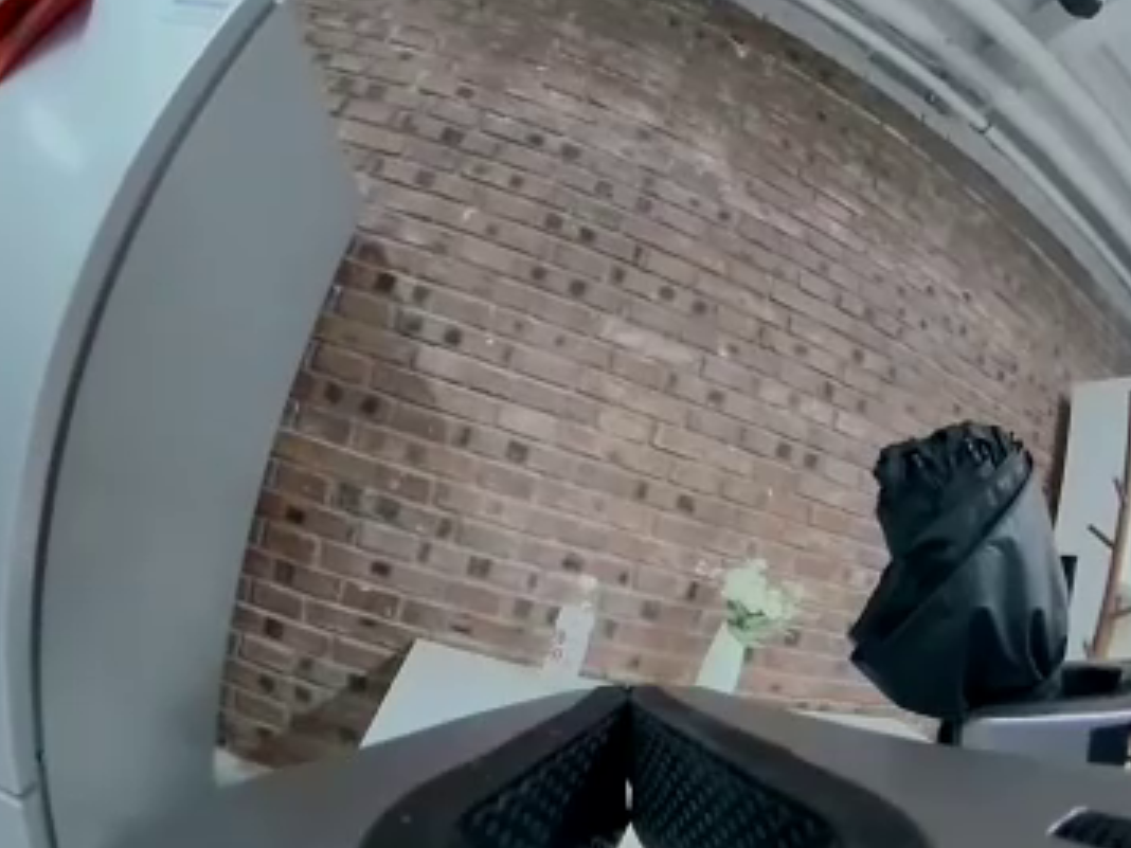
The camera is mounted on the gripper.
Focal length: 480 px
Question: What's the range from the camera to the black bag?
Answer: roughly 17.9 cm

